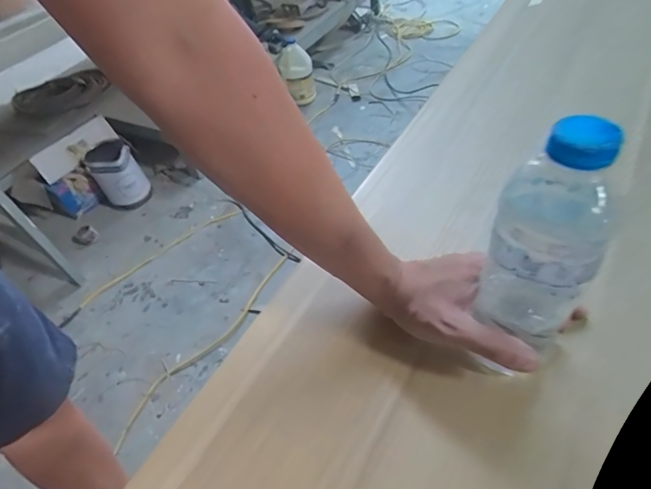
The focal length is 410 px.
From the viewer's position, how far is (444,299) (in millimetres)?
330

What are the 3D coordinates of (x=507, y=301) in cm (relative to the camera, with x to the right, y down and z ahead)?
(13.5, 4.3, 30.4)

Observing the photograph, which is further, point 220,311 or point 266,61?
point 220,311

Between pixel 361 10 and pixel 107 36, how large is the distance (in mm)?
2322

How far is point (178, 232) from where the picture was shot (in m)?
1.521

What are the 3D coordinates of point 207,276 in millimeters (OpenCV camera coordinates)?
(-394, 108, 1366)

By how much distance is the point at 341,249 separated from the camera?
0.335 m

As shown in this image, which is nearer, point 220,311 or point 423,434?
point 423,434

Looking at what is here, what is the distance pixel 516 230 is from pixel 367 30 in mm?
2330

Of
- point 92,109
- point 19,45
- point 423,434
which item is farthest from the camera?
point 92,109

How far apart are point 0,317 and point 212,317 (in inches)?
30.78

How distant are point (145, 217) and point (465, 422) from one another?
154.1cm

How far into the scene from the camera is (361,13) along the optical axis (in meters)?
2.236

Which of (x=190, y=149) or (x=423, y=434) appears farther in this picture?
(x=423, y=434)

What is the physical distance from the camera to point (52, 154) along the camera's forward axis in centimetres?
147.1

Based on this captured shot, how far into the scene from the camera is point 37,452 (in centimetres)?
63.7

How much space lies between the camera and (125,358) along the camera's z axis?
1.212m

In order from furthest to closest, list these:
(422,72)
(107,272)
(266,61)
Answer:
(422,72) > (107,272) > (266,61)

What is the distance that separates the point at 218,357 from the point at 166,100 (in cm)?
102.8

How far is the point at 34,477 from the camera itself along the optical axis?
0.661 metres

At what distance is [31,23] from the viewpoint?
1.094m

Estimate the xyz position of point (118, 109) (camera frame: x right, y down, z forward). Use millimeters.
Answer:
(-894, -581, 1768)

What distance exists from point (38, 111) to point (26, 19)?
33.39 inches
